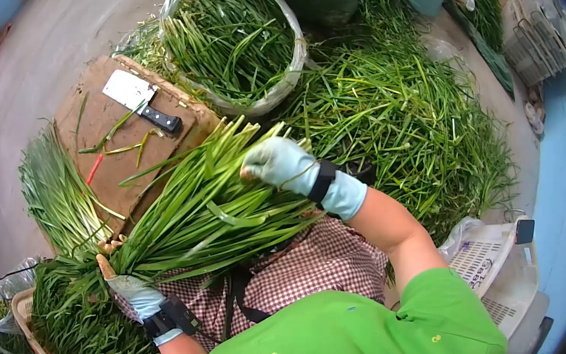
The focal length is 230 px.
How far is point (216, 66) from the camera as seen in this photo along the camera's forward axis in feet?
1.965

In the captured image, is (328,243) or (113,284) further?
(328,243)

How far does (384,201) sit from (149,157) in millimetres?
420

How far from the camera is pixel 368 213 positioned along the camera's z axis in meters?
0.312

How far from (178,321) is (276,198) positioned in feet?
0.839

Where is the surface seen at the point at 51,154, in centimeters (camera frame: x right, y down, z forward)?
(-59.5, -5.1, 37.0)

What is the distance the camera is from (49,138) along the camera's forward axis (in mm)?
389

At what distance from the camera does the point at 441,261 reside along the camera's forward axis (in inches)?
9.40

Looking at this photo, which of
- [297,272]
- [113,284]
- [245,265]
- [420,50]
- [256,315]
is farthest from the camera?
[420,50]

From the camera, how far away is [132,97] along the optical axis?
40.7cm

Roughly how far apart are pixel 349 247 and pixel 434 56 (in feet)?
2.755

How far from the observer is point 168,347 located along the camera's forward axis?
0.264 meters

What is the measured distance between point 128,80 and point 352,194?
0.521 meters

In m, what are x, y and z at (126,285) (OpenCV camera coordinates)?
(-0.241, 0.180, 0.278)

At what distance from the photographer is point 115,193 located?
383 mm

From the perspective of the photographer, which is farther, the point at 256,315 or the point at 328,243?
the point at 328,243

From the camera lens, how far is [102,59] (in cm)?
42.8

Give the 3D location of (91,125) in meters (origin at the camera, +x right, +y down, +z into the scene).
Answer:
(-0.457, -0.121, 0.406)

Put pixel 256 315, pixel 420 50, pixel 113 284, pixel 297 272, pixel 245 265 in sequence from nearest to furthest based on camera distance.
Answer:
pixel 113 284 → pixel 256 315 → pixel 297 272 → pixel 245 265 → pixel 420 50

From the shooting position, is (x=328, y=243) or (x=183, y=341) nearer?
(x=183, y=341)

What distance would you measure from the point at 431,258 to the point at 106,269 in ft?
1.556

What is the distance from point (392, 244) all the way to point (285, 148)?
0.701 ft

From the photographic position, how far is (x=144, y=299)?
0.287 m
